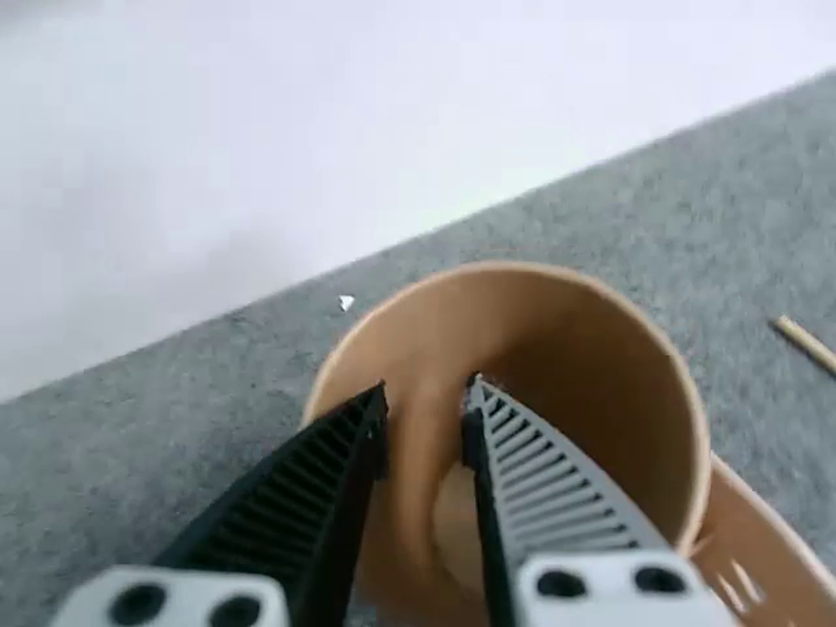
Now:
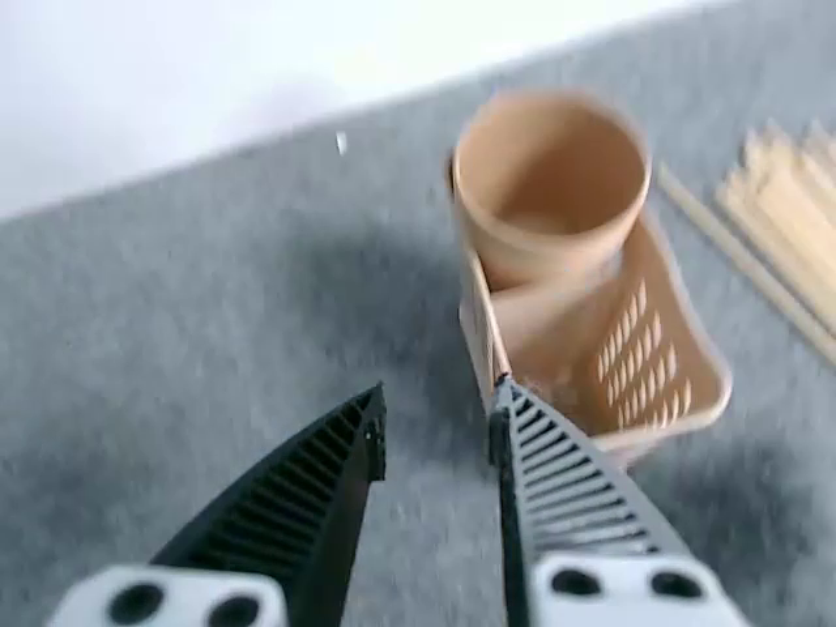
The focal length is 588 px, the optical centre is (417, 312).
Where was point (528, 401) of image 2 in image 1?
on the gripper
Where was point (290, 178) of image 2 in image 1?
[283, 345]
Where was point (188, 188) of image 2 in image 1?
[157, 364]
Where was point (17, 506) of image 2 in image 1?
out of view
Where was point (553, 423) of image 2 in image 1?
on the gripper
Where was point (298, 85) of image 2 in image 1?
[289, 232]
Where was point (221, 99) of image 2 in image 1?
[192, 257]
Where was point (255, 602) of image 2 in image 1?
on the gripper
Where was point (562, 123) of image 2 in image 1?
moved
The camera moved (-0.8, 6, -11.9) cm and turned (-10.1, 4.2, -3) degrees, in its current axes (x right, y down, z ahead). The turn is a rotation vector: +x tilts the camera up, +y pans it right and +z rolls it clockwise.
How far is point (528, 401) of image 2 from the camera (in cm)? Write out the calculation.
Match in image 1: it moves with the camera, so can't triangulate
Depth: about 12.0 cm
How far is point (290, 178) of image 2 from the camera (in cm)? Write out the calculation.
Match in image 1: (283, 345)
Lens distortion: small
Without the rotation = (283, 345) rotated by (10.1, -4.2, 3) degrees = (237, 232)
Disparity in y = 232 - 178 = 54 px
Pixels from centre = 232 - 312 = -80 px
Depth = (focal length * move down - pixels from centre * move ahead) / disparity = (588 * 6 - (-80) * (-11.9)) / 54 = (3528 - 952) / 54 = 2576 / 54 = 47.7 cm
